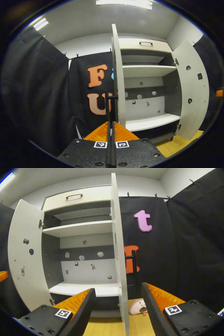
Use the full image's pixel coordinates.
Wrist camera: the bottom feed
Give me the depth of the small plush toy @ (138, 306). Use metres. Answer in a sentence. Relative to the camera, the small plush toy @ (138, 306) sits at a depth of 0.533 m.
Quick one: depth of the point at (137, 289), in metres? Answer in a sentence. The z-distance from the camera to the point at (137, 289) is 0.736 m.
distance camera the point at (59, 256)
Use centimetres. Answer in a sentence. The depth of the point at (59, 256) is 62.6 cm.
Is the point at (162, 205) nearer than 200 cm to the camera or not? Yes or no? yes
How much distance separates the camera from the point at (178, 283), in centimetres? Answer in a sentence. In camera coordinates, the point at (178, 283) has a depth of 74.9 cm.
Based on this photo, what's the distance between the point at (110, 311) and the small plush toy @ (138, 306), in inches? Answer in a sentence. The distance separating the point at (110, 311) and the small plush toy @ (138, 306) is roughly 7.4 in.
